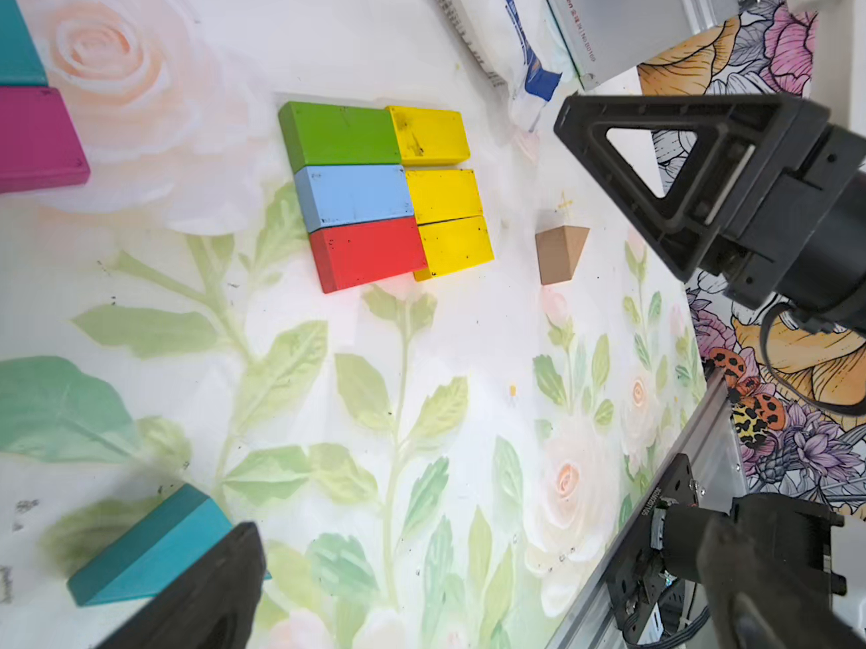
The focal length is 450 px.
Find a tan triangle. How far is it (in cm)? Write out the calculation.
Pixel: (560, 251)
Edge pixels: (561, 226), (568, 280)
Apparent size = sqrt((568 - 561)**2 + (280 - 226)**2) = 54 px
Physical size ~ 4.1 cm
Distance from the camera = focal length * physical size / apparent size = 450 * 4.1 / 54 = 34.2 cm
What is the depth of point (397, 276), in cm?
26.6
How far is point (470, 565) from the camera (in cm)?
27.9
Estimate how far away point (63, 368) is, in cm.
15.8
